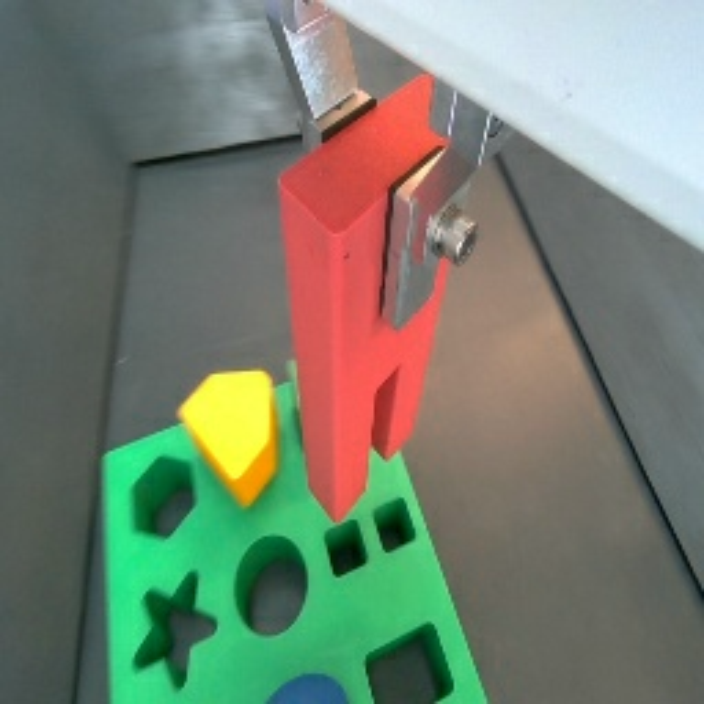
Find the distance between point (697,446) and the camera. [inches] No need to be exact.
15 inches.
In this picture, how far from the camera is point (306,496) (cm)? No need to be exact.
34 centimeters.
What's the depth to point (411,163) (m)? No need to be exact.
0.12 meters.
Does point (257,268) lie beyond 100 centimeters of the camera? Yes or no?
No.
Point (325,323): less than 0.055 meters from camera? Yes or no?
No.
